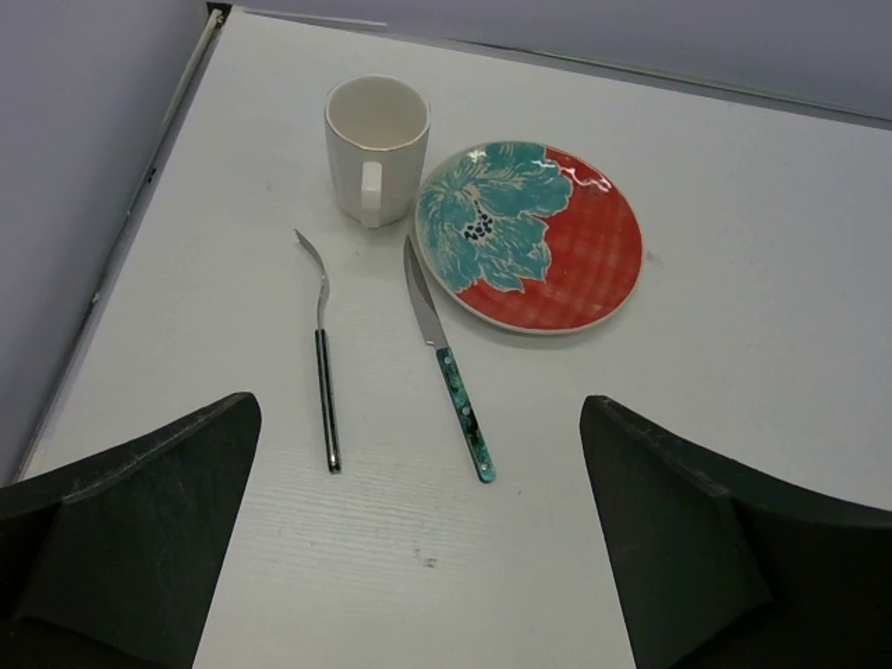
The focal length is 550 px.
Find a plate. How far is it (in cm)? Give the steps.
Pixel: (531, 237)
Opposite edges: (419, 201), (638, 274)
Size in the image = √((638 - 419)² + (274 - 201)²) = 231 px
Physical size ≈ 21.0 cm
Distance from the camera = focal length · physical size / size in the image = 550 · 21.0 / 231 = 50.0 cm
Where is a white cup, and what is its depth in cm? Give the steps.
Pixel: (377, 114)
Opposite edges: (374, 74), (384, 223)
Size in the image = √((384 - 374)² + (223 - 74)²) = 149 px
Physical size ≈ 12.1 cm
Distance from the camera = focal length · physical size / size in the image = 550 · 12.1 / 149 = 44.7 cm
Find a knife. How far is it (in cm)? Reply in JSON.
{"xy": [428, 321], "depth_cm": 47.0}
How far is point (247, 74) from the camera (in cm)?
57.4
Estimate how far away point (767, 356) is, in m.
0.497
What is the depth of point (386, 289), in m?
0.480
